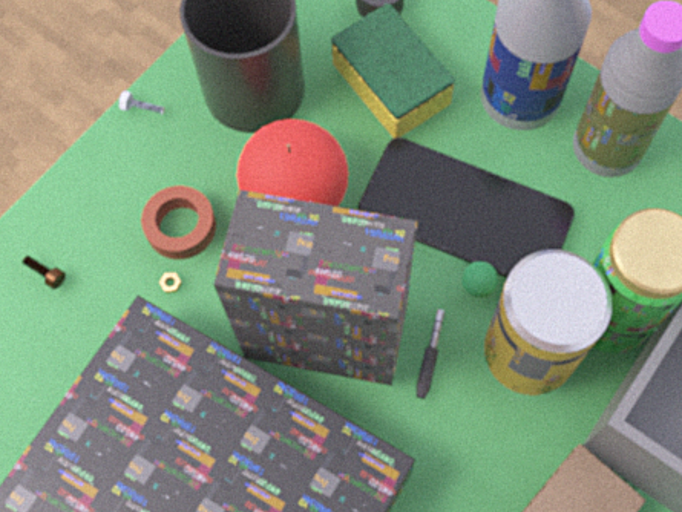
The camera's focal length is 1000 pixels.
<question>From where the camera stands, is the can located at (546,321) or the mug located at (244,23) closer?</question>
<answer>The can.</answer>
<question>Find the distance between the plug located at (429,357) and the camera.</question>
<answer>709 mm.</answer>
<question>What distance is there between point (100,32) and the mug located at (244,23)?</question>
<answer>949 mm.</answer>
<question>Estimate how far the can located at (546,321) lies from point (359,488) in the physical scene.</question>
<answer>157 mm.</answer>
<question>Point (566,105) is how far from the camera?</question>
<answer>789 mm.</answer>
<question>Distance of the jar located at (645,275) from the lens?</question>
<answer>595 mm.</answer>
